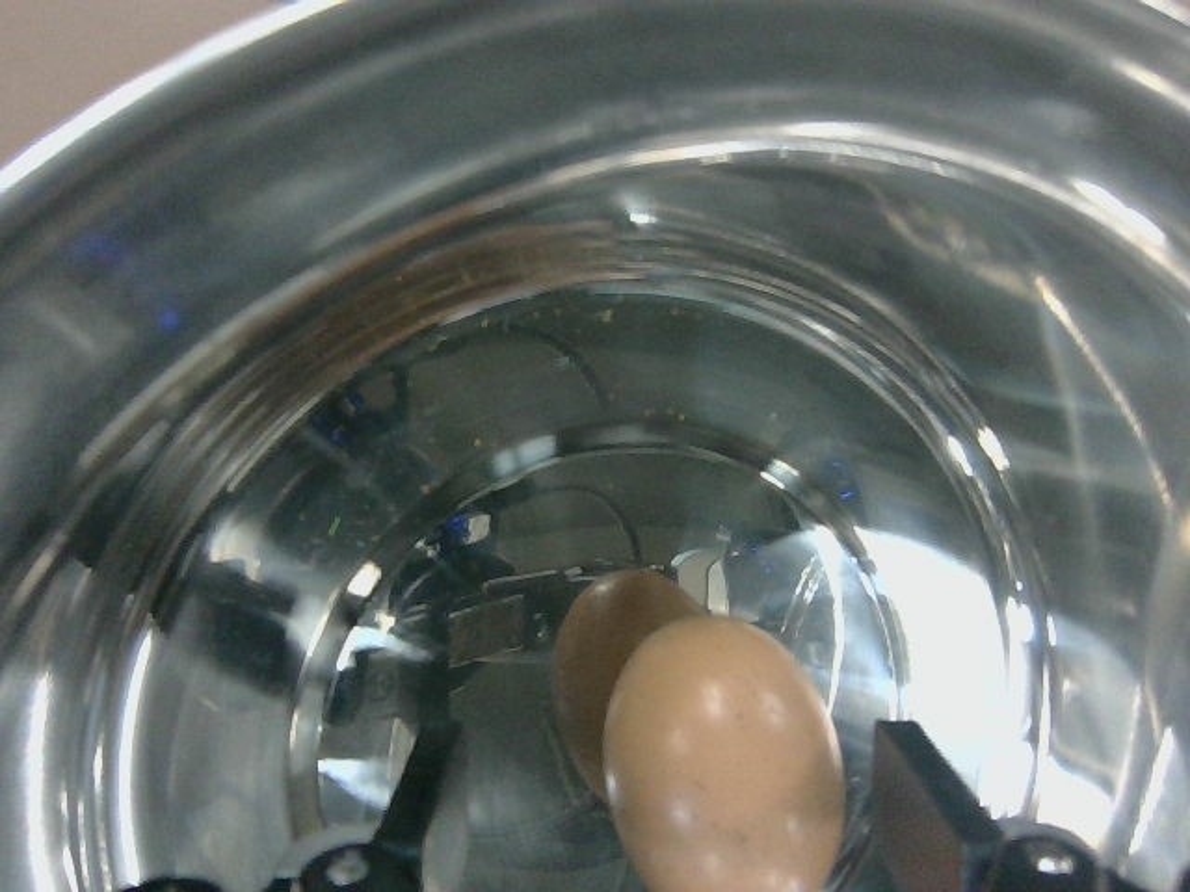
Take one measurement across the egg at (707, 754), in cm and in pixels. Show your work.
Actual size ≈ 3.9 cm
Endpoints: (605, 754), (839, 754)
Apparent size = 839 - 605 = 234 px
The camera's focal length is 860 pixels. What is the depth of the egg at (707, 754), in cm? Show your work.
Distance from the camera = focal length · actual size / apparent size = 860 · 3.9 / 234 = 14.3 cm
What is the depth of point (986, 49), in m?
0.101
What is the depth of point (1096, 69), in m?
0.102
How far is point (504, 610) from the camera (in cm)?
17.5
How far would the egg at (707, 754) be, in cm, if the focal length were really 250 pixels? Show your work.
Distance from the camera = focal length · actual size / apparent size = 250 · 3.9 / 234 = 4.2 cm
